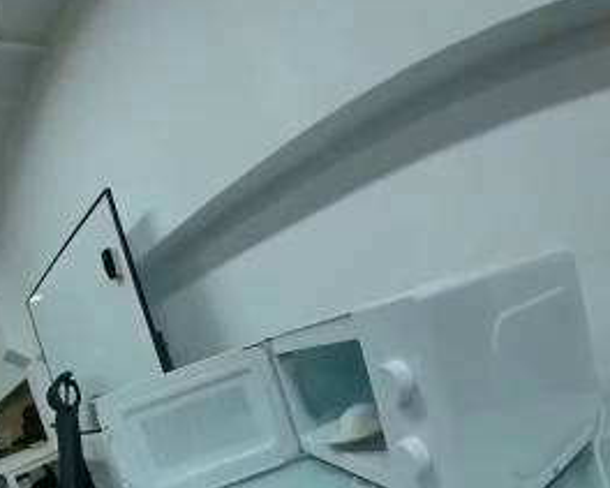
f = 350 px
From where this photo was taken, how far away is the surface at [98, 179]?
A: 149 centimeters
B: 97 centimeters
A
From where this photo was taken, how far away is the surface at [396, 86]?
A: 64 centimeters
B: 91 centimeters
B
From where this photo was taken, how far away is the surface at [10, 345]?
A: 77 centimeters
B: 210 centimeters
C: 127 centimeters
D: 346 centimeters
B
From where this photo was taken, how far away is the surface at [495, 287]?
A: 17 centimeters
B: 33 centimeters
B
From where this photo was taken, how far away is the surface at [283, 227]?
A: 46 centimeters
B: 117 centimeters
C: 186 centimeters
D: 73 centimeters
B
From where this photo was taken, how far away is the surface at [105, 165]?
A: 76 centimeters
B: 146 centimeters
B
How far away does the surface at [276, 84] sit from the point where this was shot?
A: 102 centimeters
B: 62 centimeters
A
